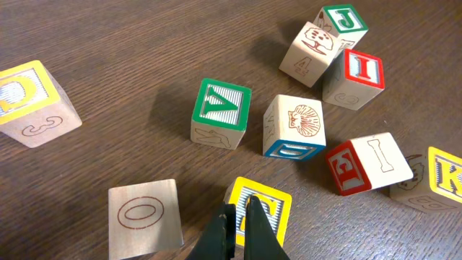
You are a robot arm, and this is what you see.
For the green-framed cube at (219, 112), the width is 31mm.
The estimated depth of the green-framed cube at (219, 112) from the camera is 133mm.
Of the two, the shell cube at (294, 126) and the O-outline cube at (143, 215), the farther is the shell cube.
